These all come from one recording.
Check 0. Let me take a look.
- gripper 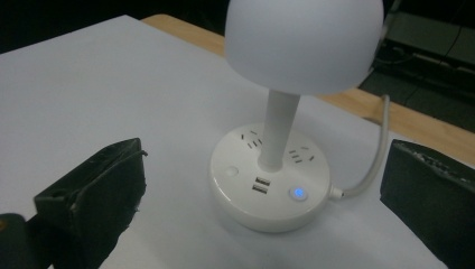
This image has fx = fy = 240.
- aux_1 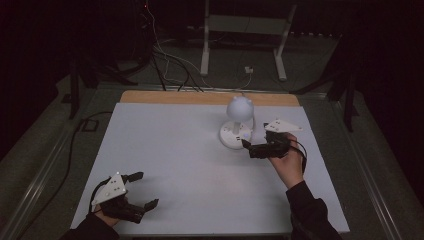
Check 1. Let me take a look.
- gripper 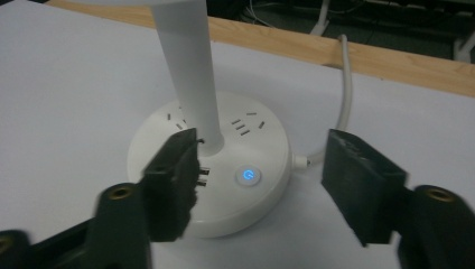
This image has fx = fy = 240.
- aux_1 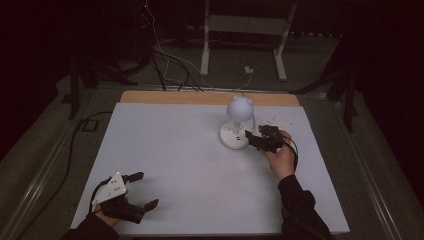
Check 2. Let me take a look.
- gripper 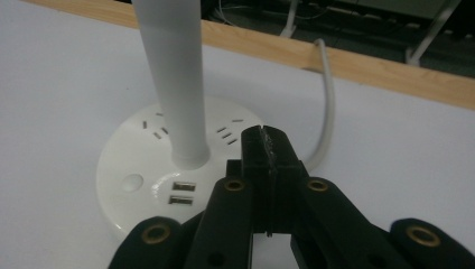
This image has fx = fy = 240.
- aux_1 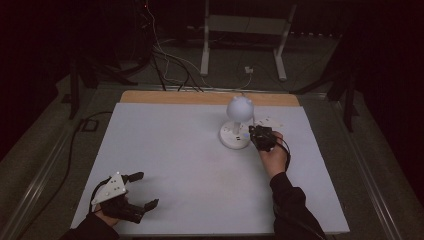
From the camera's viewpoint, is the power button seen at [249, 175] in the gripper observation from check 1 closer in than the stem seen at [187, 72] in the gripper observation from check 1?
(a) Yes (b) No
(b)
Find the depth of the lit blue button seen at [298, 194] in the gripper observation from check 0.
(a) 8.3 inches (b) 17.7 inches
(a)
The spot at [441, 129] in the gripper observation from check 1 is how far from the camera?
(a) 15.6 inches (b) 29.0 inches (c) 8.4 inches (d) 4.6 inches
(c)
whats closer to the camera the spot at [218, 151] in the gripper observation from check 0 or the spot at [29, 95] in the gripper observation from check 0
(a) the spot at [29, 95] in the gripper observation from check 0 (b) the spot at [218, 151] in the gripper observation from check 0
(b)
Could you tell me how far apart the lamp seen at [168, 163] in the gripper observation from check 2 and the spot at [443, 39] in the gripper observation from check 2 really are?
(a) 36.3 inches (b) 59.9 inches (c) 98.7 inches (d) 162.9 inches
(c)
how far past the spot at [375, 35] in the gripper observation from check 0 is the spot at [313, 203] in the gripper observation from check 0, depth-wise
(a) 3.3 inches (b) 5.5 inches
(a)
